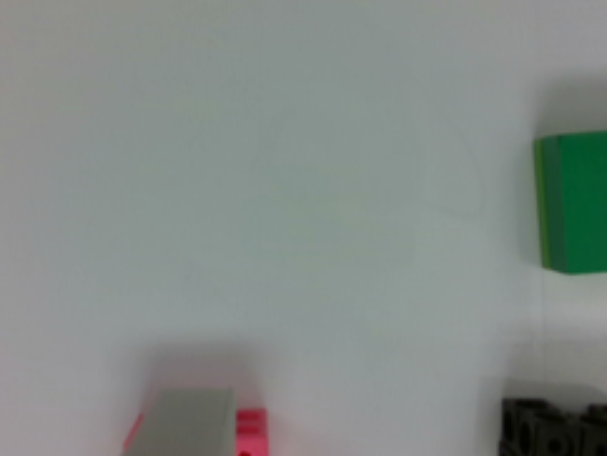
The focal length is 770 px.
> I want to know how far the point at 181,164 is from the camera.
345 mm
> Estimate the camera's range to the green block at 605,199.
327 mm
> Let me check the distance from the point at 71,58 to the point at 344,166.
132 mm
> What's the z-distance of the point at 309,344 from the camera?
353 mm
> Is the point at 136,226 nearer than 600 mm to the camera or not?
yes
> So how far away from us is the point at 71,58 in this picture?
340 mm
